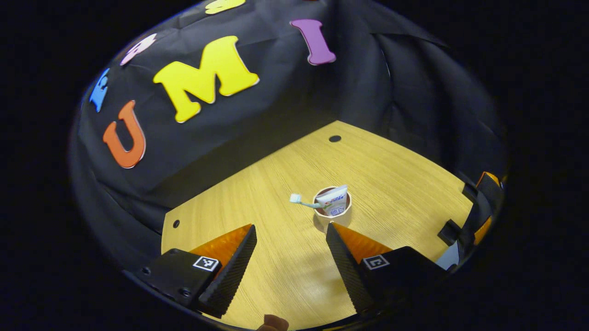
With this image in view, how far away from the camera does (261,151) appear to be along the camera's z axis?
46.6cm

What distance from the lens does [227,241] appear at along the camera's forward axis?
0.103 metres

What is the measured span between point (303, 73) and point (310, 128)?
0.691 feet

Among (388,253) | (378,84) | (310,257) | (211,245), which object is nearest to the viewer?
(388,253)

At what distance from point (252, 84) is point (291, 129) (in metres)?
0.207

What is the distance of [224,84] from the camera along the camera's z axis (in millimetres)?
311

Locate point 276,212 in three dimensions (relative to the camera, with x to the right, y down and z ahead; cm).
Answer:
(-3.9, 12.2, 35.1)

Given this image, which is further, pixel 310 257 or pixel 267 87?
pixel 267 87

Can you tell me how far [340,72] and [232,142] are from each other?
0.409 meters

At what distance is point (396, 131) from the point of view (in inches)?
16.56

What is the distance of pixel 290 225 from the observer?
31.4 cm

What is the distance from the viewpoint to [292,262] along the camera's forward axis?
24.8 centimetres

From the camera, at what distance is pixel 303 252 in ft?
0.854

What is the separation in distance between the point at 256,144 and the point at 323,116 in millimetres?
249

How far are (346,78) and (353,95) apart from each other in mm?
64

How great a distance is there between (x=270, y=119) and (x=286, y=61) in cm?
22.0

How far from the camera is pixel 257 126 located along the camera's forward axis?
41.6 centimetres

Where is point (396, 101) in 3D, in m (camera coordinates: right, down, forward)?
(0.359, -0.265, 0.360)

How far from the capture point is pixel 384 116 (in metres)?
0.411

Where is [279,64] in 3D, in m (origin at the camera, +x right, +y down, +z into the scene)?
(-0.040, -0.358, 0.331)

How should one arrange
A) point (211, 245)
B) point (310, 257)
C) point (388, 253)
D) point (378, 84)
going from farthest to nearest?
point (378, 84) → point (310, 257) → point (211, 245) → point (388, 253)

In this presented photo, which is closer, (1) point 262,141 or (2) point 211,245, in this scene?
(2) point 211,245

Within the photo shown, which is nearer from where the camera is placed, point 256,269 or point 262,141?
point 256,269
